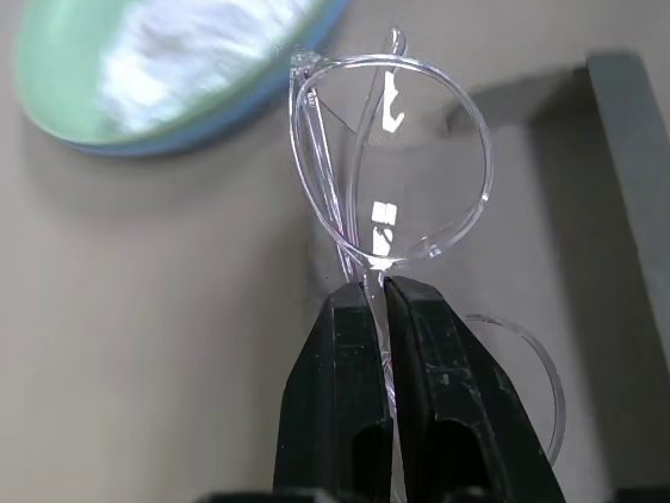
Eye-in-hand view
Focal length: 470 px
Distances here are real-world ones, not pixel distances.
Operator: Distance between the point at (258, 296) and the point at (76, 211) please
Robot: 106 mm.
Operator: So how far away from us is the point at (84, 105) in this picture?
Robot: 226 mm.
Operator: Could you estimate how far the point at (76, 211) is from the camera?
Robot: 211 mm.
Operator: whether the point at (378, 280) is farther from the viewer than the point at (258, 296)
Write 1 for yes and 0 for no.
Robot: 0
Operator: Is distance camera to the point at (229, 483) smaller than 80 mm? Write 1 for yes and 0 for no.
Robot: 0
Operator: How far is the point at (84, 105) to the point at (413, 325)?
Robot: 219 mm.
